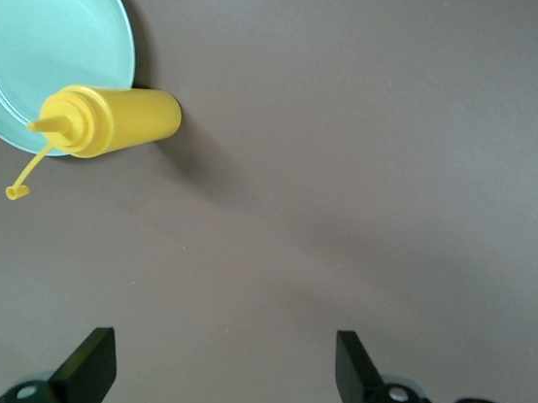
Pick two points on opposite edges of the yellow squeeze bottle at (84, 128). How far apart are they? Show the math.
True size ≈ 4.6 cm
Edge pixels: (67, 88), (95, 155)
Size in the image = √((95 - 67)² + (155 - 88)²) = 73 px
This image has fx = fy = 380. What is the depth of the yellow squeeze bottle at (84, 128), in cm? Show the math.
Distance from the camera = focal length · true size / size in the image = 380 · 4.6 / 73 = 23.9 cm
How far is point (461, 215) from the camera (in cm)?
35.0
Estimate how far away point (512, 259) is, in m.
0.353
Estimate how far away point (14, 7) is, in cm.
36.7
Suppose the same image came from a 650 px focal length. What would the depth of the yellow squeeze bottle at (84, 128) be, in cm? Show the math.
Distance from the camera = focal length · true size / size in the image = 650 · 4.6 / 73 = 41.0 cm
